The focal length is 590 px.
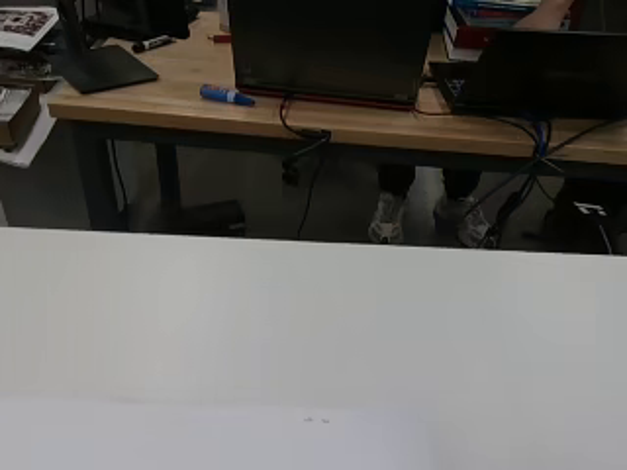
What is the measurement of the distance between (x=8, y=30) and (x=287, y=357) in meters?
1.416

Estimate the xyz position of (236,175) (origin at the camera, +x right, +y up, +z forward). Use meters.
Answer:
(-0.319, 0.238, 2.361)

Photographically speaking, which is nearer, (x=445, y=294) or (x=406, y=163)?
(x=445, y=294)

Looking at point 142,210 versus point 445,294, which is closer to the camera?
point 445,294

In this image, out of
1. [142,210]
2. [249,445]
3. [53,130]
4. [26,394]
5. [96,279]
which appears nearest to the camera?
[249,445]

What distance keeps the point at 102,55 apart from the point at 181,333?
0.921 meters

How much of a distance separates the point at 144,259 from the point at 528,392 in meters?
0.388

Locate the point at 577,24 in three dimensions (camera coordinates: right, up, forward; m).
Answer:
(0.591, 0.479, 1.361)

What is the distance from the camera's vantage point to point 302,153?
1109mm

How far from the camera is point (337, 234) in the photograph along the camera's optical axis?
7.024 feet

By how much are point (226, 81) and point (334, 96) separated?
0.232m

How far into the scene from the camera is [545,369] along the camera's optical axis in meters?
0.537

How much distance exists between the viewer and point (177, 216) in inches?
78.26

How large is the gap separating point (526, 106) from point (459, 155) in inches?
6.33

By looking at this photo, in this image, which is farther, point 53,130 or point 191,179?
point 191,179

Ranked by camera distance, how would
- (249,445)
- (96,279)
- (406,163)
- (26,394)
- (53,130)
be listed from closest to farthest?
(249,445)
(26,394)
(96,279)
(406,163)
(53,130)

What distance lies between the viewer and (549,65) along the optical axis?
103.7cm

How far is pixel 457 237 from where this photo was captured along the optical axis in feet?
7.160

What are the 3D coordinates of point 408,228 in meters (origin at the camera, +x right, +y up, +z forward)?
(0.345, 0.026, 2.226)

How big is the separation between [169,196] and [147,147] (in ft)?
2.077

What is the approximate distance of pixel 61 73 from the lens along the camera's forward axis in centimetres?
118.9

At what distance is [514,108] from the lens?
115.1 centimetres

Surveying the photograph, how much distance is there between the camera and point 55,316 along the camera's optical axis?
0.547 metres
